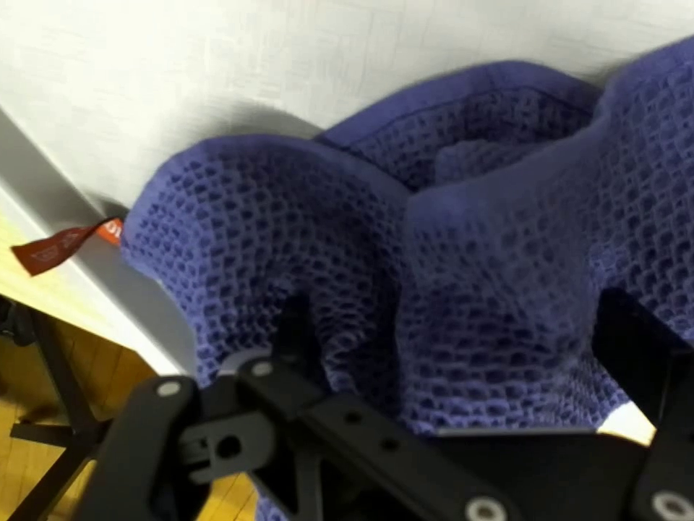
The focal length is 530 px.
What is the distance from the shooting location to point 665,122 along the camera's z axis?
142mm

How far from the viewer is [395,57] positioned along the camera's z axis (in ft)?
0.499

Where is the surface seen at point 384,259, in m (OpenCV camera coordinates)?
(0.012, 0.000, 0.160)

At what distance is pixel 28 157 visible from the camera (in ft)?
0.633

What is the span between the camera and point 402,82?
0.510ft

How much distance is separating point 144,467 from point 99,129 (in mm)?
138

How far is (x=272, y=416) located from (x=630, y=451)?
6.3cm

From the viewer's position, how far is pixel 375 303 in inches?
6.15

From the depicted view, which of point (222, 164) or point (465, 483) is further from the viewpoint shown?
point (222, 164)

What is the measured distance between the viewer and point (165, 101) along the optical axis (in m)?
0.175

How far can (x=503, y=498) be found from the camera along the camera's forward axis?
2.74 inches

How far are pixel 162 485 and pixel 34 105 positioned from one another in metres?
0.157

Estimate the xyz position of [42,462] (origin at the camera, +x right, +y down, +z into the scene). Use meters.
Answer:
(-0.922, 0.609, 1.619)

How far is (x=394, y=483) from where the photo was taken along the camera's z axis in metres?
0.075

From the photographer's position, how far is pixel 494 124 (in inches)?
6.02

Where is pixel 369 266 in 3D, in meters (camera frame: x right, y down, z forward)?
(0.007, 0.002, 0.157)

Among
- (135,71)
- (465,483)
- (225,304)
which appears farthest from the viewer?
(135,71)

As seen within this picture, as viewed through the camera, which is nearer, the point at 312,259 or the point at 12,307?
the point at 312,259

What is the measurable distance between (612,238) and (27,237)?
0.202 metres

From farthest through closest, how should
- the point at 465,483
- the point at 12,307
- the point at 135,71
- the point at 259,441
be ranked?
the point at 12,307 > the point at 135,71 > the point at 259,441 > the point at 465,483

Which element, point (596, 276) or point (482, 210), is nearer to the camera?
point (482, 210)

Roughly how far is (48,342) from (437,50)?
1.368 metres

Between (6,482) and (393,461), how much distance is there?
2.093 meters
